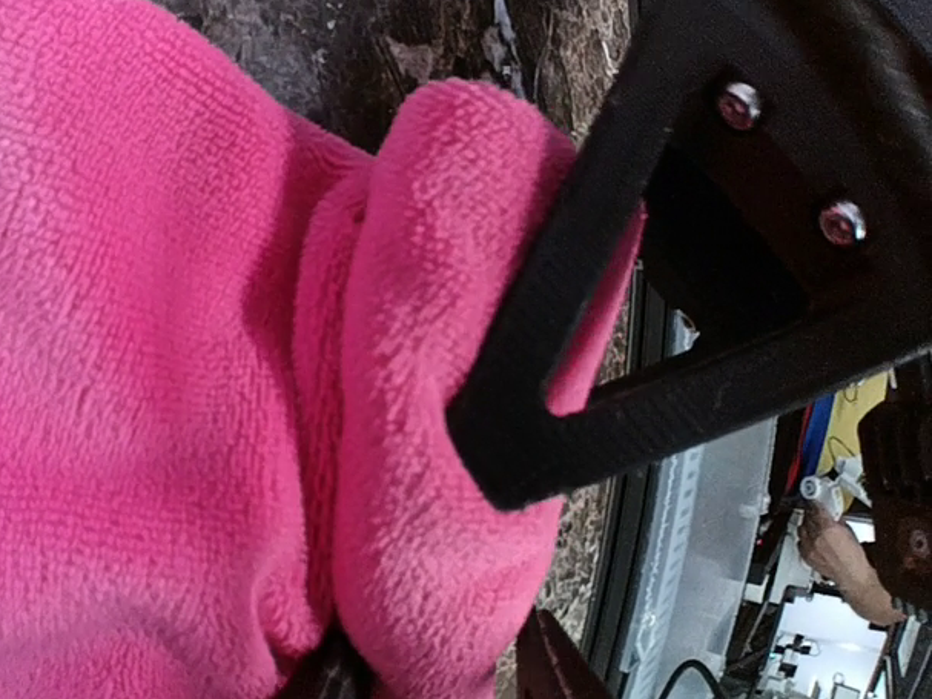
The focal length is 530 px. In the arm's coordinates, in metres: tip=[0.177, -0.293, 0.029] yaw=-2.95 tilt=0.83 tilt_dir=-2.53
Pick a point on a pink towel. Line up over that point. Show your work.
Pink towel: pixel (220, 312)
Going straight down, the gripper lands at: (402, 614)
Gap right in the picture ≈ -0.032 m
Gap up in the picture ≈ 0.062 m
Picture right, in the arm's axes = (cos(yaw), sin(yaw)) = (cos(-2.95), sin(-2.95)) = (-0.982, -0.190)
Picture up, in the arm's axes = (-sin(yaw), cos(yaw)) = (0.190, -0.982)
Move = gap right · picture right + gap up · picture up = -0.032 · (-0.982, -0.190) + 0.062 · (0.190, -0.982) = (0.043, -0.055) m
New position = tip + move = (0.177, -0.293) + (0.043, -0.055) = (0.220, -0.348) m
Distance to move = √(0.043² + (-0.055)²) = 0.070 m
Lined up before the move (within 0.02 m)? 0.070 ≥ 0.02, so no
